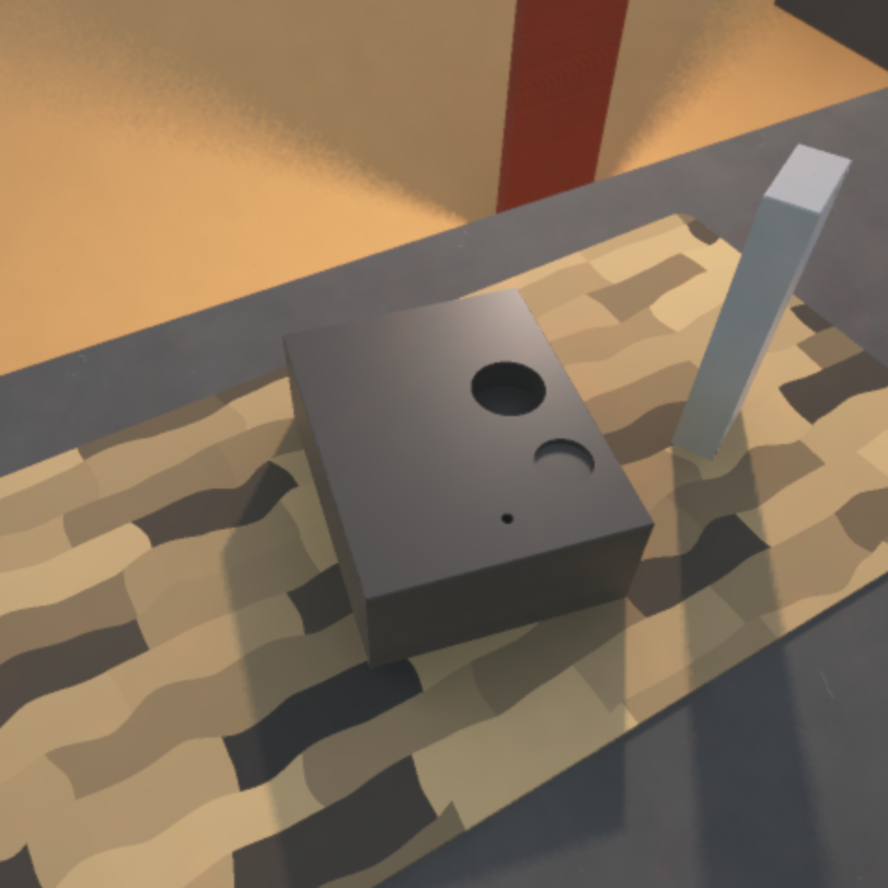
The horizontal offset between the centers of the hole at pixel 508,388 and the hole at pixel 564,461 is 5 cm.
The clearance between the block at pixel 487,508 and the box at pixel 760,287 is 7 cm.
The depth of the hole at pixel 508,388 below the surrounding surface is 2 cm.
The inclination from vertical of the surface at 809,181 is 90 deg.
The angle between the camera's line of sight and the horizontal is 50 deg.
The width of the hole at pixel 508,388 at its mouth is 4 cm.
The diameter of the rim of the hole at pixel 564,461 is 3 cm.
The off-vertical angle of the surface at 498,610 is 0 deg.
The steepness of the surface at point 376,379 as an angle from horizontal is 0 deg.
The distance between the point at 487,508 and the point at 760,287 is 16 cm.
